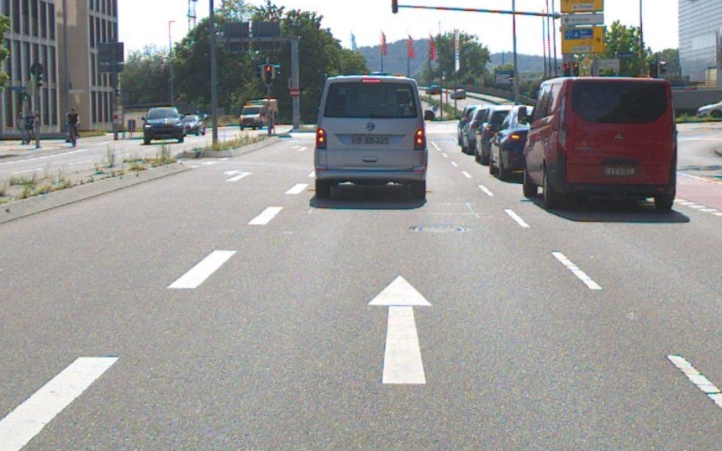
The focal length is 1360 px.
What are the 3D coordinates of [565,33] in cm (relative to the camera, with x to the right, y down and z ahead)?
(935, -839, 6137)

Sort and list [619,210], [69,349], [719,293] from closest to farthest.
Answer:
[69,349], [719,293], [619,210]

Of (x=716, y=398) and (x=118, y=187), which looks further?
(x=118, y=187)

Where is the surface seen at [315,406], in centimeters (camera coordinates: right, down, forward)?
(-23, 87, 703)

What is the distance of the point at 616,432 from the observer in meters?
6.40

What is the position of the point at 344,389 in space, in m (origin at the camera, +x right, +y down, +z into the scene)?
(-0.09, 0.84, 7.47)

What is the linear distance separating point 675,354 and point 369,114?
44.4ft

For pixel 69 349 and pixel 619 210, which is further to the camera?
pixel 619 210

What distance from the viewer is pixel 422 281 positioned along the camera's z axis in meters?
11.9

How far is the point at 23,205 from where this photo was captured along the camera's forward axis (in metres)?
18.5

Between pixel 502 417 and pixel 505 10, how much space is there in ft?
184

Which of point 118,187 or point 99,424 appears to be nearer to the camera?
point 99,424

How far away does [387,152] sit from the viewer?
849 inches

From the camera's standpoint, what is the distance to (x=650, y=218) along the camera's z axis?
60.1ft

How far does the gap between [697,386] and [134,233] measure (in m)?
9.61

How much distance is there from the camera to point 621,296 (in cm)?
1088

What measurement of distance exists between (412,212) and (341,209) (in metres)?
1.04

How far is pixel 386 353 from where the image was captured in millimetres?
8431

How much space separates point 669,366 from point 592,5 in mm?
54749

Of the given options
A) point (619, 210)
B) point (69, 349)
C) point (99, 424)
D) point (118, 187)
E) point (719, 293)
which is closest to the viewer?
point (99, 424)

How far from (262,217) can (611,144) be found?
5.55 meters

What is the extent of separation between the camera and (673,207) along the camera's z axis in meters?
20.6

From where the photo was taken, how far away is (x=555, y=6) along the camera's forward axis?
6100 centimetres
